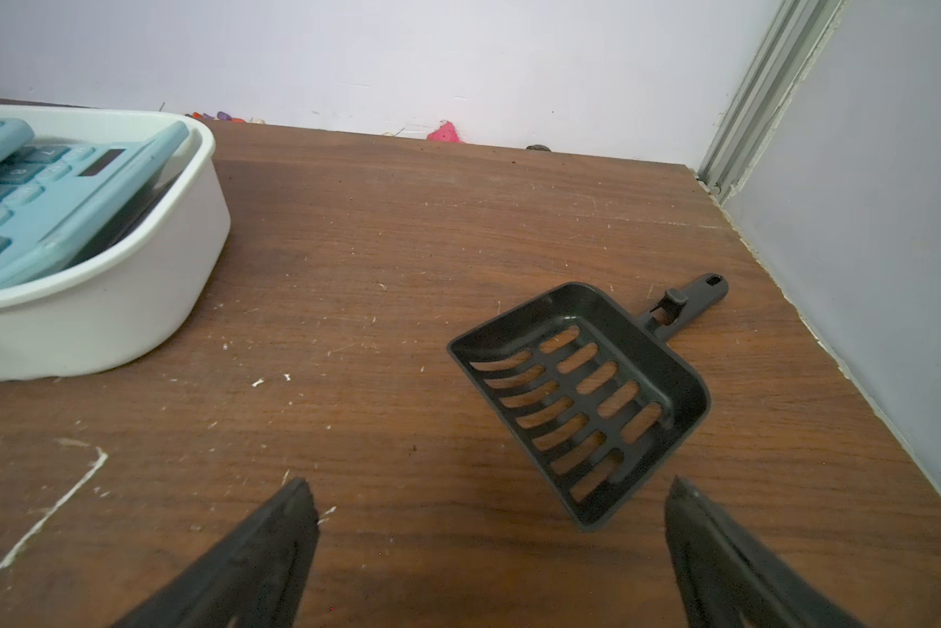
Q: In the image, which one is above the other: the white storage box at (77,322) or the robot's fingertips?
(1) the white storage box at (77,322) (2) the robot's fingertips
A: (1)
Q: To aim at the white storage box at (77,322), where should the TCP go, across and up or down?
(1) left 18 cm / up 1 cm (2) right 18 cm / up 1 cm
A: (1)
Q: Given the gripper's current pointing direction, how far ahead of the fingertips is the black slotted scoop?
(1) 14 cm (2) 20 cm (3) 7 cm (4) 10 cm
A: (4)
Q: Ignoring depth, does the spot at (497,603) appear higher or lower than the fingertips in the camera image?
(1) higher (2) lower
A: (2)
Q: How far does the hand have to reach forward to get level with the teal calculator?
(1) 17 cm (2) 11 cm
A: (2)
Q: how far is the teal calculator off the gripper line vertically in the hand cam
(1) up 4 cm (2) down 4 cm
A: (1)
